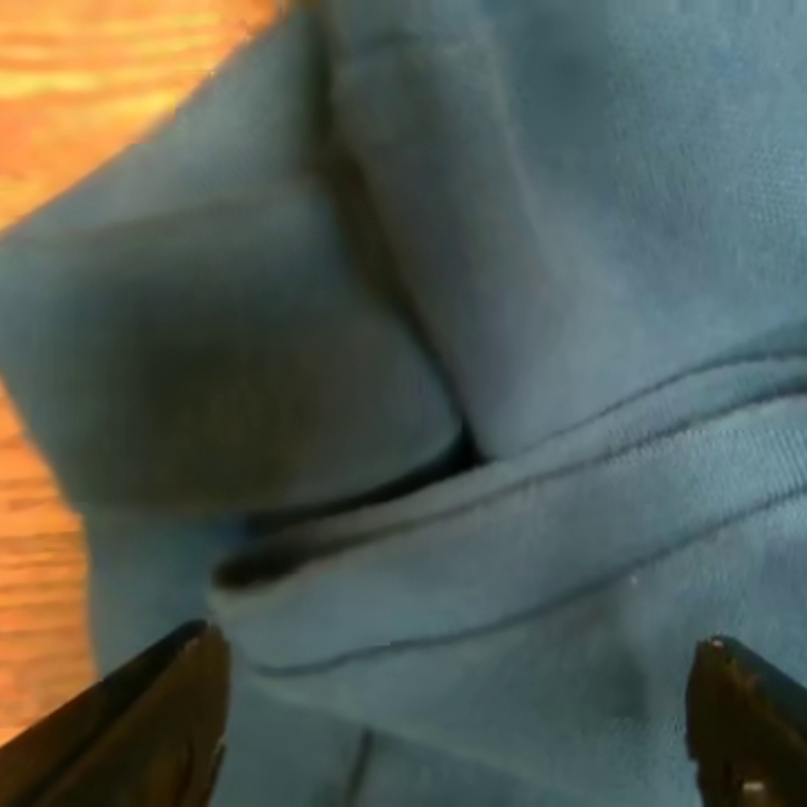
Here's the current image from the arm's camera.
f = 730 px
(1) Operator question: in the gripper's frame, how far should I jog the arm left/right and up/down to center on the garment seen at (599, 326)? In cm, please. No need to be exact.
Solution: Right 2 cm; up 3 cm
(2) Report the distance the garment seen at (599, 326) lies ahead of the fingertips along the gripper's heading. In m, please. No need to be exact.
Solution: About 0.04 m
